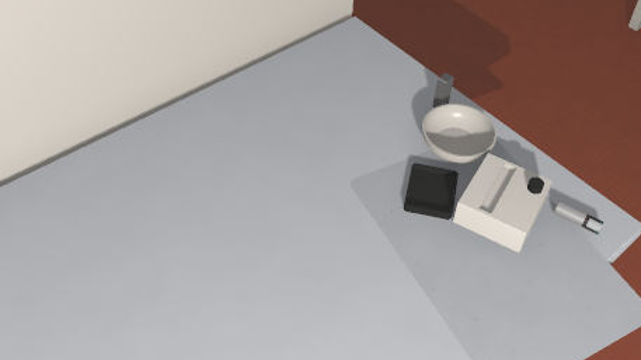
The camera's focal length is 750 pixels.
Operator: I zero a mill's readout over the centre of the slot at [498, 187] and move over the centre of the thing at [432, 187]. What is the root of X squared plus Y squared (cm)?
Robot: 9.5 cm
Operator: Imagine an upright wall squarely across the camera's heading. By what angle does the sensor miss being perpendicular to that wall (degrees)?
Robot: 41°
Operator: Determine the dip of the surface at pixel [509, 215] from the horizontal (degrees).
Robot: 0°
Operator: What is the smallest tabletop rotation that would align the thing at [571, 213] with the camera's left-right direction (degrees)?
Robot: 34°
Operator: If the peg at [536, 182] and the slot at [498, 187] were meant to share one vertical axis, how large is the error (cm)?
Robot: 5.4 cm
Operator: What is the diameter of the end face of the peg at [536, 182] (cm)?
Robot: 2.2 cm
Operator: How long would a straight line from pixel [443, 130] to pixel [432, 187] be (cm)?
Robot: 12.0 cm
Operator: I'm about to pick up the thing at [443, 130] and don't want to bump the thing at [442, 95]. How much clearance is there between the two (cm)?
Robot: 2.1 cm
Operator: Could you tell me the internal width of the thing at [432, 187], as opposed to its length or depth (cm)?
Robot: 6.7 cm
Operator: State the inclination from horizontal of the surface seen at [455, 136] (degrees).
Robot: 0°
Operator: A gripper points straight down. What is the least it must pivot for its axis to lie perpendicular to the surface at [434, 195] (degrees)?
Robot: 0°
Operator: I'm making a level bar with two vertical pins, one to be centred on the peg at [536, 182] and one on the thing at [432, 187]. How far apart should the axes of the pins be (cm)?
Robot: 14.8 cm
